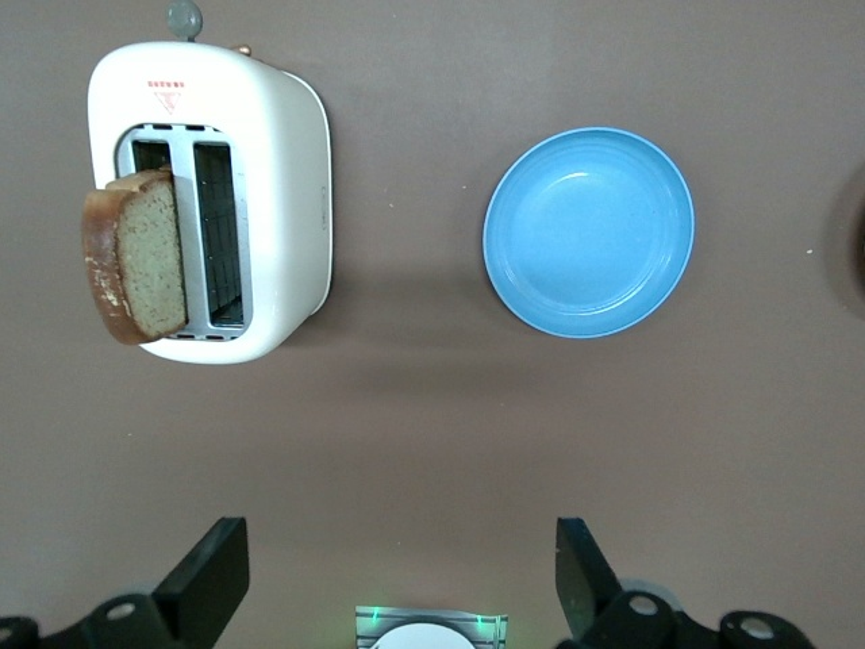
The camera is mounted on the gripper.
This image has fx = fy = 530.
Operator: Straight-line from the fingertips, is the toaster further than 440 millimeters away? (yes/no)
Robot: no
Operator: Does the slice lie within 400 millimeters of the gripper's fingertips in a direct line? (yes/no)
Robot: yes
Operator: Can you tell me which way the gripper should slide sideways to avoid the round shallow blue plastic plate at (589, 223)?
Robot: left
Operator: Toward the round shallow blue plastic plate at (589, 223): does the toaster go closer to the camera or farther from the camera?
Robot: farther
